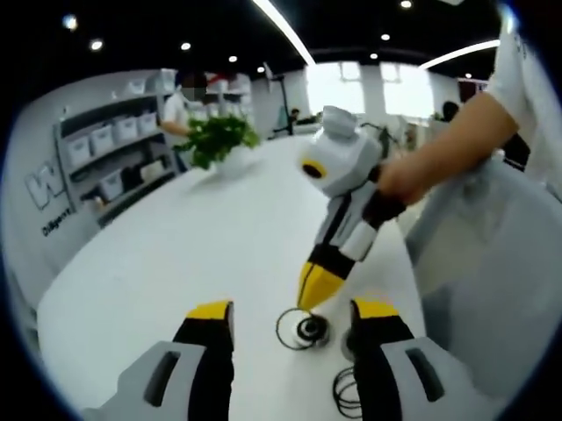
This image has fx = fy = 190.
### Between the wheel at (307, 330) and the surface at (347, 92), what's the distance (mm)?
5221 millimeters

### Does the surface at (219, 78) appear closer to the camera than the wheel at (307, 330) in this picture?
No

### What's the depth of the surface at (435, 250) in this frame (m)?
0.218 meters

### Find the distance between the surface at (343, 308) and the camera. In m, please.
0.206 meters

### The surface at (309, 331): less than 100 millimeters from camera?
No

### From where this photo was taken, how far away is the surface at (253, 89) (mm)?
4252 millimeters

